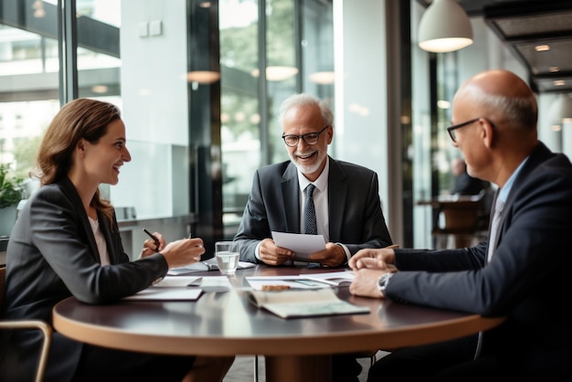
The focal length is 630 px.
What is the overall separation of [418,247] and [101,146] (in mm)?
6974

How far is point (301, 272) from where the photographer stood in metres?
2.29

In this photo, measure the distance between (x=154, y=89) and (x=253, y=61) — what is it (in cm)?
147

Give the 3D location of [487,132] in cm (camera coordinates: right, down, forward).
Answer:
(56, -16, 177)

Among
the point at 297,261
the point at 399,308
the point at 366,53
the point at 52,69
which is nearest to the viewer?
the point at 399,308

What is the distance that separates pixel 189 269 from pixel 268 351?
3.69 feet

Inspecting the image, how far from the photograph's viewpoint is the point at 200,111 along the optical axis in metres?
4.53

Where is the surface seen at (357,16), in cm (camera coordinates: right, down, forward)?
(73, -176, 643)

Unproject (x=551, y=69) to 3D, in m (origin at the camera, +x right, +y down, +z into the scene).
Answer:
(4.74, -2.16, 11.33)

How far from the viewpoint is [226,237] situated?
489 centimetres

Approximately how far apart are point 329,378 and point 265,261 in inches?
28.0

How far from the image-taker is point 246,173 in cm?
547

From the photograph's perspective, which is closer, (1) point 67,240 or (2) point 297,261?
(1) point 67,240

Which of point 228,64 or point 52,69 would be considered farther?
point 228,64

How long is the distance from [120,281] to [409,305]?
30.8 inches

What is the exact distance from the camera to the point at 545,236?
1.57 metres

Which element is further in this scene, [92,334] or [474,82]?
[474,82]

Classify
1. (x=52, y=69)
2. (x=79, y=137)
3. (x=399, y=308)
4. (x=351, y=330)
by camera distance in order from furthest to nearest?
(x=52, y=69) > (x=79, y=137) > (x=399, y=308) > (x=351, y=330)

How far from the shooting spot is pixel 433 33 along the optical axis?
5117 millimetres

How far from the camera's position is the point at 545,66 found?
10906 mm

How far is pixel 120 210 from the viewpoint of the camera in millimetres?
3924

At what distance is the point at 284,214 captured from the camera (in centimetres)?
284

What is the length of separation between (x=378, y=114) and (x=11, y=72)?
3996mm
